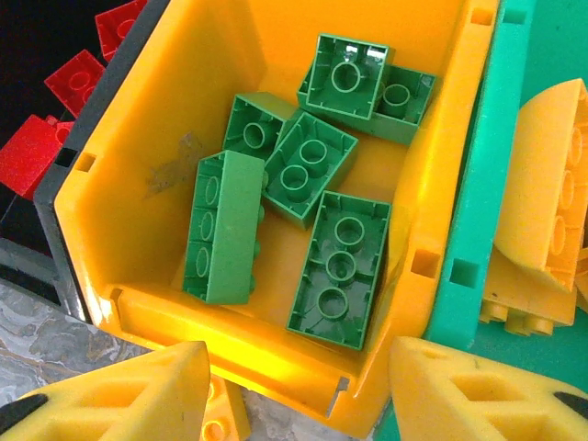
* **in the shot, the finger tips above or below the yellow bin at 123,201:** below
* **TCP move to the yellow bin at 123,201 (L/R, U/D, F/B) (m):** left by 0.067, up by 0.020, forward by 0.058
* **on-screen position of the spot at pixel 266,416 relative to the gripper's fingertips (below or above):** below
